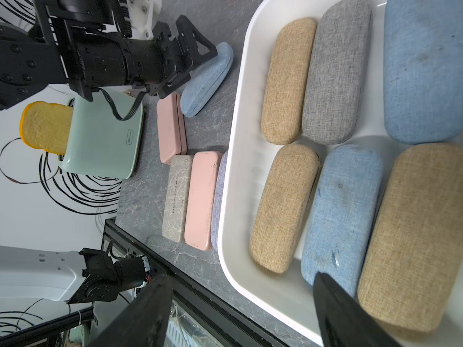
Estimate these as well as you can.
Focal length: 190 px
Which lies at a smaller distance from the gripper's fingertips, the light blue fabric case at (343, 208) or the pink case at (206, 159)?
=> The light blue fabric case
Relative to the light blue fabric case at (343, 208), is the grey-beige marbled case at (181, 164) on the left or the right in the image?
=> Left
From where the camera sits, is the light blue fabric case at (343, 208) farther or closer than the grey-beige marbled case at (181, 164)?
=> Closer
